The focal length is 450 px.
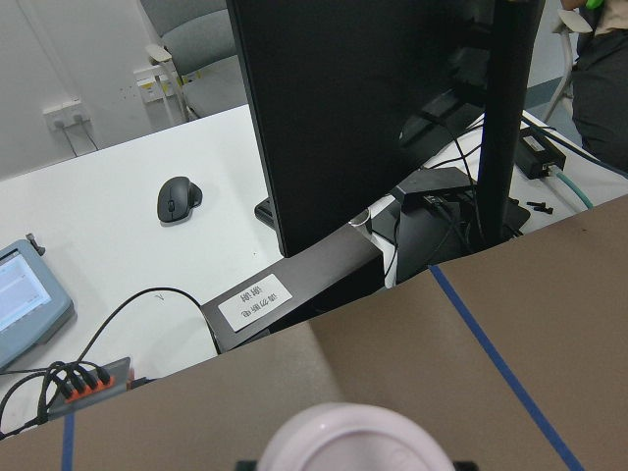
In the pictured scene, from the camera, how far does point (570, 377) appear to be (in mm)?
397

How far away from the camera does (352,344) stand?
1.476 feet

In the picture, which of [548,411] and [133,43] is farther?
[133,43]

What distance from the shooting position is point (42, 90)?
6.468ft

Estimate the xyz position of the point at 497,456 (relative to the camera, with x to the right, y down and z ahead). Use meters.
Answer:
(0.146, 0.178, 0.362)

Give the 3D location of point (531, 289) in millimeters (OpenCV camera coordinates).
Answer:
(222, 57, 465)

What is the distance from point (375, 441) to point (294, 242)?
330 millimetres

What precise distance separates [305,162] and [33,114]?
81.68 inches

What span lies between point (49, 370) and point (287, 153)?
1.170 feet

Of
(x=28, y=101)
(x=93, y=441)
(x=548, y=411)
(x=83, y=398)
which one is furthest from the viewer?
(x=28, y=101)

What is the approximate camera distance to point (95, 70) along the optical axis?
1996mm

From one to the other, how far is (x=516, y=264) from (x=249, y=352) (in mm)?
298

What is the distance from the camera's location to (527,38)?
1.434 feet

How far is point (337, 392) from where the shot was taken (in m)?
0.418

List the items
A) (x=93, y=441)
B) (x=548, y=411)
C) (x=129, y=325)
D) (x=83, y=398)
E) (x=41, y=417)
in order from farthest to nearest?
(x=129, y=325)
(x=83, y=398)
(x=41, y=417)
(x=93, y=441)
(x=548, y=411)

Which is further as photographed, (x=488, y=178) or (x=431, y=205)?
(x=431, y=205)

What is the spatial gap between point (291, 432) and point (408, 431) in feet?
0.143

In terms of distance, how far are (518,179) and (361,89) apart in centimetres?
42.2

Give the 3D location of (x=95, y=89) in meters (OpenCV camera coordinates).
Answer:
(-0.990, -0.651, 2.045)

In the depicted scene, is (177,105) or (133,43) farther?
(177,105)

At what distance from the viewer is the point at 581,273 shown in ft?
1.544

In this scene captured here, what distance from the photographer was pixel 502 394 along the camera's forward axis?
39.6cm

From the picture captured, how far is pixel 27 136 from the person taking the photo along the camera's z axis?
81.65 inches
